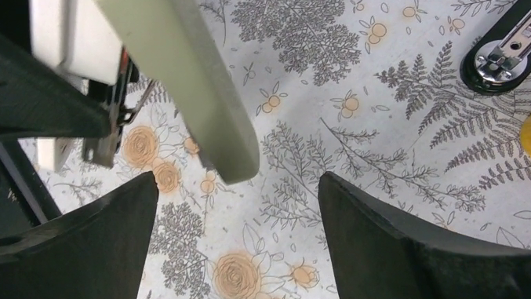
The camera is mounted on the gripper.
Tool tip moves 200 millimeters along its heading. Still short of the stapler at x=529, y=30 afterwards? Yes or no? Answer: no
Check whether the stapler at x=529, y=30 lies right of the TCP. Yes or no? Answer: yes
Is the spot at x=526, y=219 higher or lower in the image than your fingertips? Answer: lower
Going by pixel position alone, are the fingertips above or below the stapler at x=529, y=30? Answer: below
